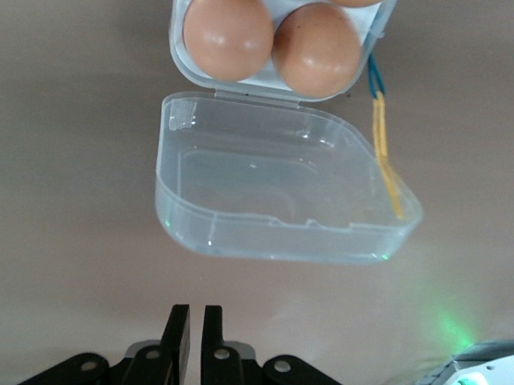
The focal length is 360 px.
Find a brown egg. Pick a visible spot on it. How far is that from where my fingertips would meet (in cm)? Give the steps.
Where the fingertips would meet: at (197, 327), depth ≈ 16.4 cm
Brown egg: at (316, 48), depth ≈ 16.6 cm
Ahead = object depth − fingertip depth = 16.6 − 16.4 = 0.2 cm
Right of the fingertips ≈ 5.5 cm
Down from the fingertips ≈ -12.8 cm
Distance = √(ahead² + right² + down²) = √(0.2² + 5.5² + (-12.8)²) = 13.9 cm
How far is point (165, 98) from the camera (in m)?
0.225
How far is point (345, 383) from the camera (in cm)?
59.9
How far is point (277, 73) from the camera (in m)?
0.179
